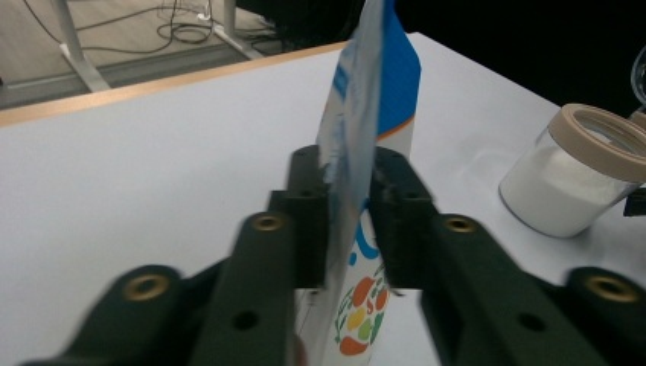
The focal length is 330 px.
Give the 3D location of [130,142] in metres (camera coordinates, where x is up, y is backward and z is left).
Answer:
(0.033, -0.271, 0.159)

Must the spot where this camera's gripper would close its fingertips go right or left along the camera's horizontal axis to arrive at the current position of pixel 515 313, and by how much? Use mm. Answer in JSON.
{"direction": "right", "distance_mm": 20}

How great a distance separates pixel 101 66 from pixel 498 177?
168.7 cm

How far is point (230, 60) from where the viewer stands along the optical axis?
1747mm

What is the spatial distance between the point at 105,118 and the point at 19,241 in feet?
0.423

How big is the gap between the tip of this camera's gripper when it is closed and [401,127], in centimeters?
2.8

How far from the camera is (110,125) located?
28.0 cm

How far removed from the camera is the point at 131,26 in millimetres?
1771

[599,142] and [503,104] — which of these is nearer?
[599,142]

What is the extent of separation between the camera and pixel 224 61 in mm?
1715

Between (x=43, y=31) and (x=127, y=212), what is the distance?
6.176ft

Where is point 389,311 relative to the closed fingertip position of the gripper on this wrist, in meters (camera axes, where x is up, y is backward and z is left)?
(-0.081, -0.101, -0.033)

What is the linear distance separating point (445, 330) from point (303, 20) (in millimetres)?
2034

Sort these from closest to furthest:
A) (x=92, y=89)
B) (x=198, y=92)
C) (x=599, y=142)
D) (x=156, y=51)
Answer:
1. (x=599, y=142)
2. (x=198, y=92)
3. (x=92, y=89)
4. (x=156, y=51)

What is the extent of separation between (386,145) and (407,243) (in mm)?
46

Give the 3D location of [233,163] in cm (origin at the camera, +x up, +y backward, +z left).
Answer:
(1.6, -27.8, 7.5)

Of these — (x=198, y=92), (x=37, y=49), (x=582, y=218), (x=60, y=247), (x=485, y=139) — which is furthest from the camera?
(x=37, y=49)

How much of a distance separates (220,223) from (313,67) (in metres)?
0.273

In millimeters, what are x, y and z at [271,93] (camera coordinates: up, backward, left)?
(99, -367, 57)

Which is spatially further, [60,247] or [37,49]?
[37,49]

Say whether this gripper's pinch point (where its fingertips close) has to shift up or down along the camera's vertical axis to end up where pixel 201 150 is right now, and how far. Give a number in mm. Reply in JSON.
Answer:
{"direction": "up", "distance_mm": 30}

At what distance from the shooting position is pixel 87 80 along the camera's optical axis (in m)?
1.306

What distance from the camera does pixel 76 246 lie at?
0.200 meters

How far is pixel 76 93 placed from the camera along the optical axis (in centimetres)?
126.7

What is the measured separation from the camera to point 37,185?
225 millimetres

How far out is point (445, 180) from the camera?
322 millimetres

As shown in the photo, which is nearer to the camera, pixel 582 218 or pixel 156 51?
pixel 582 218
